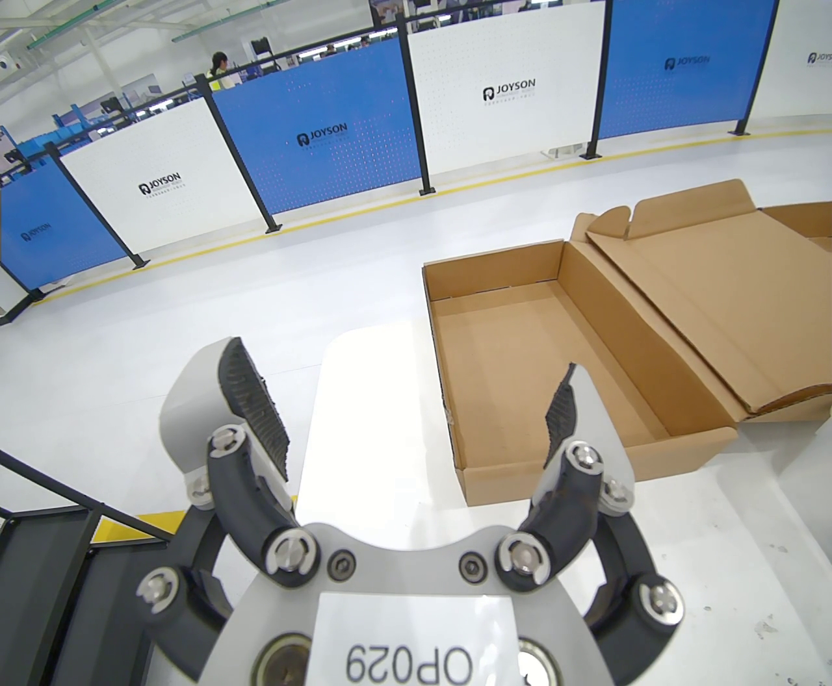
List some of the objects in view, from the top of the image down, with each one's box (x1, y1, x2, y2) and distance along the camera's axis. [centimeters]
- black barrier post: [580, 0, 614, 160], 243.2 cm
- white barrier panel: [410, 2, 605, 173], 214.5 cm
- black barrier post: [396, 13, 436, 196], 188.2 cm
- blue barrier panel: [214, 40, 421, 214], 220.1 cm
- black barrier post: [195, 73, 283, 234], 199.0 cm
- white barrier panel: [63, 100, 261, 253], 232.6 cm
- open brown cardboard box: [423, 182, 832, 505], 42.3 cm

